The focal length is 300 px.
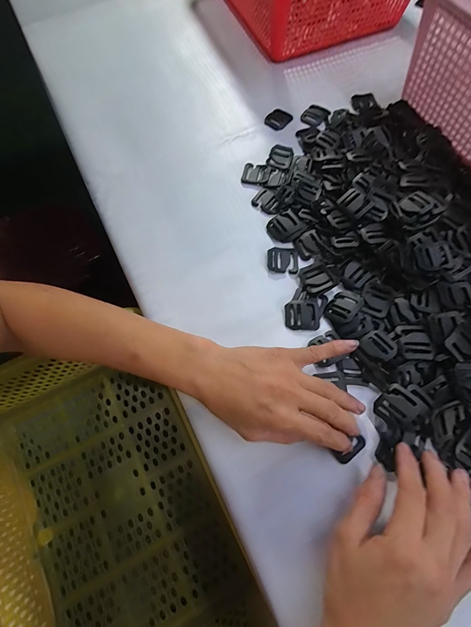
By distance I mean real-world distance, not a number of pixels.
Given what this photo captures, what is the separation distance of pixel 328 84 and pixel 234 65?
0.159m

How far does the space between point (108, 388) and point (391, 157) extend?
0.459 metres

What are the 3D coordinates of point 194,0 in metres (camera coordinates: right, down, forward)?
(-0.071, -0.545, 0.524)

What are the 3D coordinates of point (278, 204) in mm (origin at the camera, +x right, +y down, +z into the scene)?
(52, -130, 360)

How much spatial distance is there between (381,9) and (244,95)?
0.768 ft

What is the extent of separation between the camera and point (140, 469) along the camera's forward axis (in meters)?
0.367

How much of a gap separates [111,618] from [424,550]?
1.086ft

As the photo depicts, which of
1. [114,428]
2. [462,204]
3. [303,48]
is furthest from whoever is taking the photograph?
[303,48]

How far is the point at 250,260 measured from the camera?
339 millimetres

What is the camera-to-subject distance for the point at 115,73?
0.453 meters

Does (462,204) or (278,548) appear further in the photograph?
(462,204)

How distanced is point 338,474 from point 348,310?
15.0cm

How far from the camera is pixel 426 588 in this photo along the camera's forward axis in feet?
0.600

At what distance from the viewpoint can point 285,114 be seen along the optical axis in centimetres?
41.9

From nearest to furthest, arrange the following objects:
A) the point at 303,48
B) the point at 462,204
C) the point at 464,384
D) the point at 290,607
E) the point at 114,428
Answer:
the point at 290,607, the point at 464,384, the point at 462,204, the point at 114,428, the point at 303,48

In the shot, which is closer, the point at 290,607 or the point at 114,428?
the point at 290,607

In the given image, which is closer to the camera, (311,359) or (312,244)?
(311,359)

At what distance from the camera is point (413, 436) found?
0.268 metres

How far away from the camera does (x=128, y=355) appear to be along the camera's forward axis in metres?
0.257

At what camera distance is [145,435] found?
378 mm

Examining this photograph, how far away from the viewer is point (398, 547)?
0.635 ft

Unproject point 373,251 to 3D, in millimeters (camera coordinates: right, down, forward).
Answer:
(145, -65, 317)

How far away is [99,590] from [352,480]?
11.91 inches
